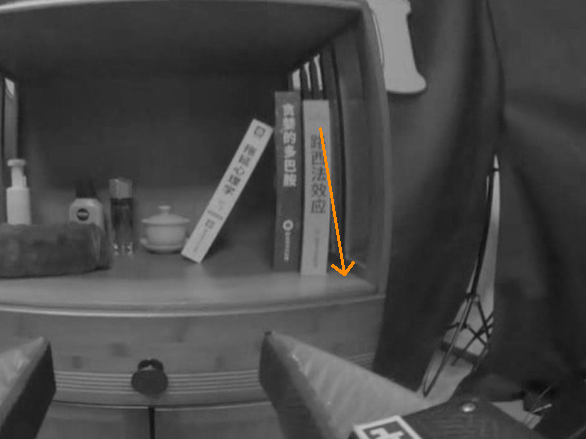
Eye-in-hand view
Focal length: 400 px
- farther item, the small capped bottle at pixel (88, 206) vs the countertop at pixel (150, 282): The small capped bottle
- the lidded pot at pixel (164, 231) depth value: 24.5 inches
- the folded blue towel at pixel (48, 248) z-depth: 17.4 inches
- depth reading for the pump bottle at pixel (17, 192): 21.5 inches
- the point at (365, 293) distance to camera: 18.5 inches
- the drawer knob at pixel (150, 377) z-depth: 14.6 inches
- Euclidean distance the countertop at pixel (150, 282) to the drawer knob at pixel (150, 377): 5.9 inches
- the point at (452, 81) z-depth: 37.4 inches
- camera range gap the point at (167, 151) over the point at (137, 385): 13.3 inches
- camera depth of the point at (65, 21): 14.4 inches
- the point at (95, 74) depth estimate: 24.3 inches
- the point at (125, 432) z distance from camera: 15.7 inches
